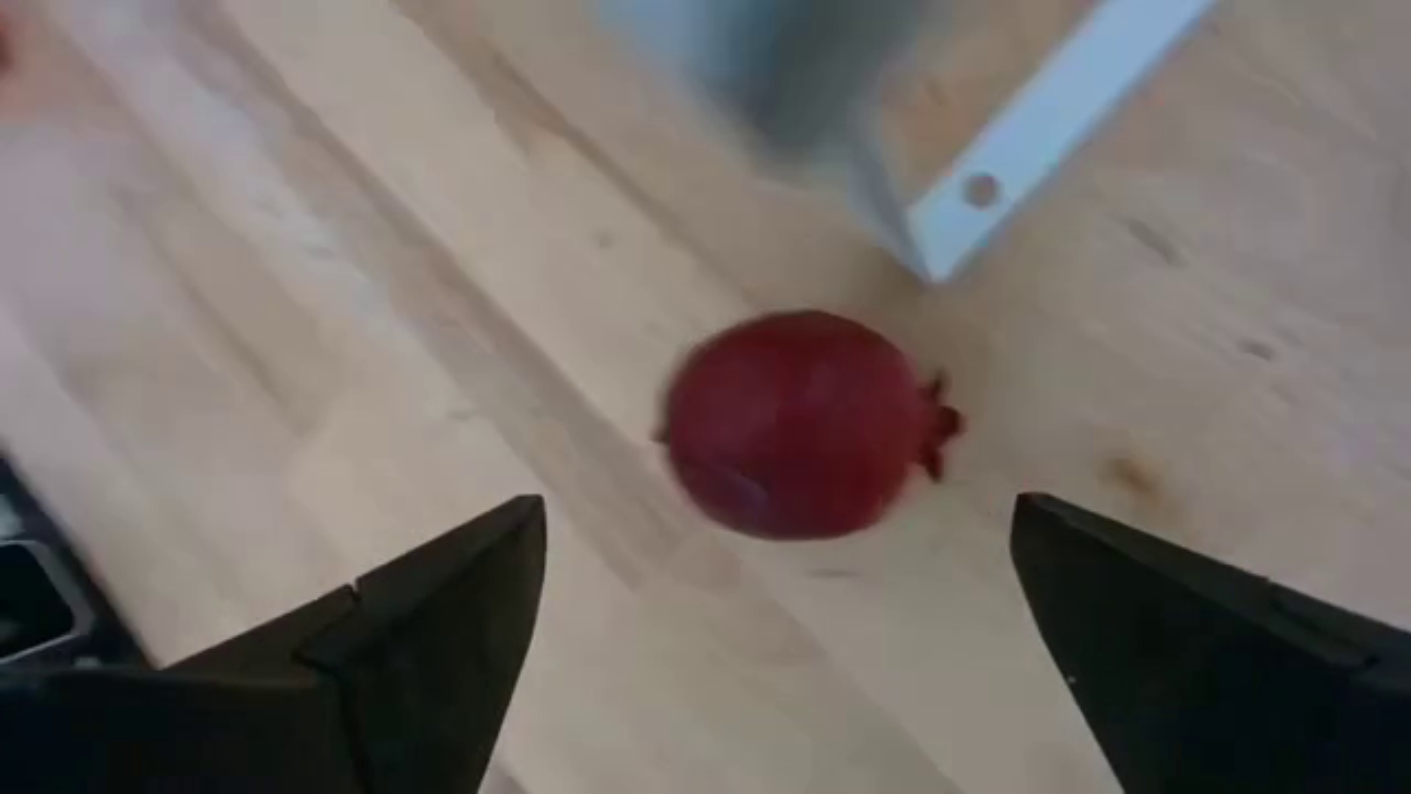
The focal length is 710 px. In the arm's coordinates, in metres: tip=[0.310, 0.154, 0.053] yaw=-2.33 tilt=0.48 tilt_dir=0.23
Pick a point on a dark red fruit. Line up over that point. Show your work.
Dark red fruit: pixel (805, 420)
Going straight down, the gripper lands at: (800, 512)
Error right in the picture ~ 0.000 m
Error up in the picture ~ 0.016 m
Picture right, in the arm's axes = (cos(yaw), sin(yaw)) = (cos(-2.33), sin(-2.33)) = (-0.688, -0.725)
Picture up, in the arm's axes = (-sin(yaw), cos(yaw)) = (0.725, -0.688)
Move = error right * picture right + error up * picture up = 0.000 * (-0.688, -0.725) + 0.016 * (0.725, -0.688) = (0.012, -0.011) m
Target = tip + move = (0.310, 0.154) + (0.012, -0.011) = (0.322, 0.143) m
Distance to move = sqrt(0.012**2 + (-0.011)**2) = 0.016 m
Lined up before the move (within 0.02 m)? 0.016 < 0.02, so yes
